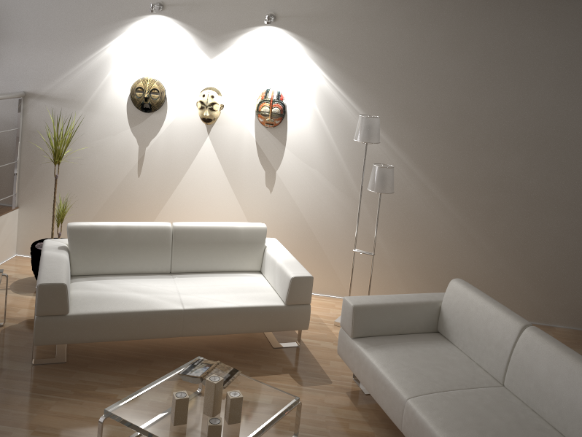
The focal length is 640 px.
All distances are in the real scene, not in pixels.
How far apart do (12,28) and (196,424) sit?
13.0 ft

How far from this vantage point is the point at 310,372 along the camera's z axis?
4.45 metres

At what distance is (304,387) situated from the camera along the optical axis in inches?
168

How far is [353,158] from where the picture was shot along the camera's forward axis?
215 inches

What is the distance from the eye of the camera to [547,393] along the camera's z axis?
335 centimetres

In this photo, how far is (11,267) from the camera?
5.73 meters

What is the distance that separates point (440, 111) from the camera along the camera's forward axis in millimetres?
5271

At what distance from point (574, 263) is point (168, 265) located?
335cm

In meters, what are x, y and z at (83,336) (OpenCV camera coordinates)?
(-1.27, 0.71, 4.11)

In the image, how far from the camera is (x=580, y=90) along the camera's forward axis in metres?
5.10

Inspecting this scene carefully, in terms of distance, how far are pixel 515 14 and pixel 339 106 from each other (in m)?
1.64

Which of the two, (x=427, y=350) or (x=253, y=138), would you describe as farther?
(x=253, y=138)

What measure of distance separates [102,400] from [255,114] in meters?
2.57

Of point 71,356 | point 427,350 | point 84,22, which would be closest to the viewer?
point 427,350

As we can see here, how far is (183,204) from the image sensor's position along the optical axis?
225 inches

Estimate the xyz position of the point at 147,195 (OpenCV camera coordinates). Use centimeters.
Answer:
(-127, -21, 574)

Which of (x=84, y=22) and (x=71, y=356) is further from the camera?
(x=84, y=22)

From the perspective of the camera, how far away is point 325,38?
5.22 m

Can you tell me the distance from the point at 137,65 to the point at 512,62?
3.19 meters

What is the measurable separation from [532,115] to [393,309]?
87.1 inches

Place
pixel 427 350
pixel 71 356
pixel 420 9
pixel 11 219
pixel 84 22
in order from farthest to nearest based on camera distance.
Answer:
pixel 11 219 > pixel 84 22 > pixel 420 9 > pixel 71 356 > pixel 427 350

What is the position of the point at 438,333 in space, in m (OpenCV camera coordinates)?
(0.95, 0.73, 4.27)

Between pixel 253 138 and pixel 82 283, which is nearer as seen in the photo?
pixel 82 283
